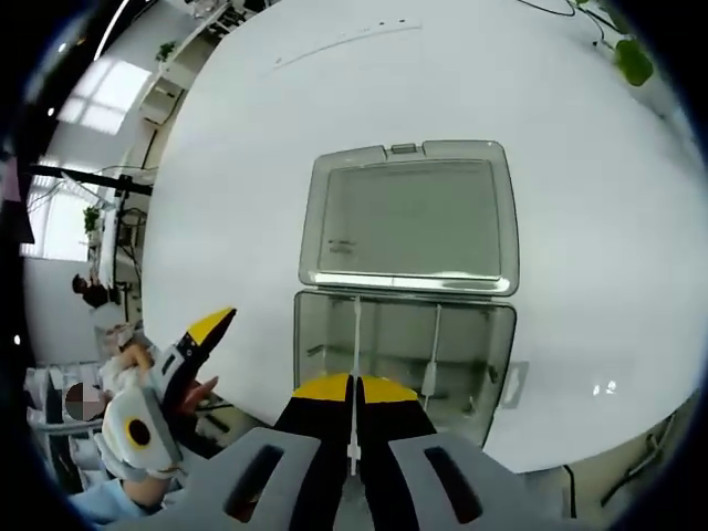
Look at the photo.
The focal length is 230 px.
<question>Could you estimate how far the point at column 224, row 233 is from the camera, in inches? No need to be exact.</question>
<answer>11in.</answer>
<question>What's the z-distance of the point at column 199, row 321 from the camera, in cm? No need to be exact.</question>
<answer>17cm.</answer>
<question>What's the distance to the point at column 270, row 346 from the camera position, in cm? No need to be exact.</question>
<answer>25cm.</answer>
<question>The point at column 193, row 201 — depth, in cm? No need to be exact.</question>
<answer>34cm.</answer>
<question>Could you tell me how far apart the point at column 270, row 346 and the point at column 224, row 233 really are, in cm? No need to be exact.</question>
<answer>17cm.</answer>
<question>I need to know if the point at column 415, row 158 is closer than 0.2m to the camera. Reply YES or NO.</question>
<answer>YES.</answer>
